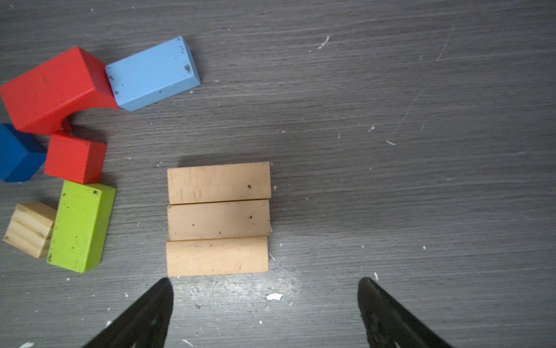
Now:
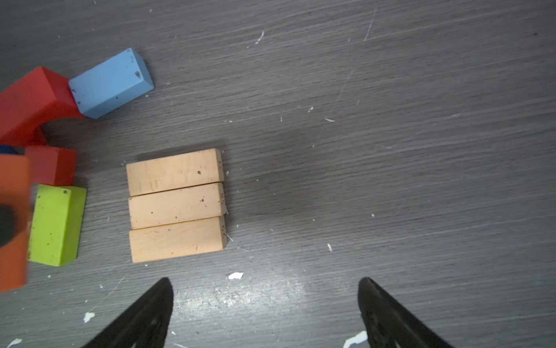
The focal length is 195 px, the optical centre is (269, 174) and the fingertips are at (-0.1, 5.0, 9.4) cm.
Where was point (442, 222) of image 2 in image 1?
[494, 262]
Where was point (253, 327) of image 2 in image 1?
[285, 345]
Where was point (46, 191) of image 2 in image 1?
[73, 189]
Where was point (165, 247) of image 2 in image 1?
[205, 263]
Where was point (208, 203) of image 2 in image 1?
[257, 221]
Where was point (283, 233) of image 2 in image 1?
[329, 257]
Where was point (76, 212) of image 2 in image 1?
[104, 214]
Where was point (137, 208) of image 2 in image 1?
[177, 218]
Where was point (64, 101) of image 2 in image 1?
[101, 90]
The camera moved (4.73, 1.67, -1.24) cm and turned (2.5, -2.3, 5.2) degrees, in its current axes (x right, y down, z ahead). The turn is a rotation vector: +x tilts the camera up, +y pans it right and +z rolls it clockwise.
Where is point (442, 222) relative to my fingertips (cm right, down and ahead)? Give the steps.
In image 1: (494, 262)
Lens distortion: small
With the camera's turn undone = (494, 262) rotated by (-2.5, 2.3, -5.2) degrees = (526, 254)
Shift in x = 526 - 442 = 84 px
Pixels from centre = 526 - 269 = 257 px
Depth = (focal length * move right - pixels from centre * move ahead) / shift = (195 * 4.73 - 257 * (-1.24)) / 84 = (922.35 - (-318.68)) / 84 = 1241.03 / 84 = 14.8 cm
Right of the camera: about 13.3 cm
Down from the camera: about 3.5 cm
From the fingertips = (right, down, depth) - fingertips = (13.3, 3.5, 14.8) - (-0.1, 5.0, 9.4) = (13.4, -1.5, 5.4) cm
Between the fingers? no
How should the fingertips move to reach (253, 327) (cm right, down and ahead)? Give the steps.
In image 1: (285, 345)
Lens distortion: small
With the camera's turn undone = (285, 345) rotated by (-2.5, 2.3, -5.2) degrees = (310, 359)
Shift in x = 310 - 253 = 57 px
Pixels from centre = 310 - 269 = 41 px
Depth = (focal length * move right - pixels from centre * move ahead) / shift = (195 * 4.73 - 41 * (-1.24)) / 57 = (922.35 - (-50.84)) / 57 = 973.19 / 57 = 17.1 cm
Right of the camera: about -1.3 cm
Down from the camera: about 12.6 cm
From the fingertips = (right, down, depth) - fingertips = (-1.3, 12.6, 17.1) - (-0.1, 5.0, 9.4) = (-1.2, 7.6, 7.7) cm
Between the fingers? no
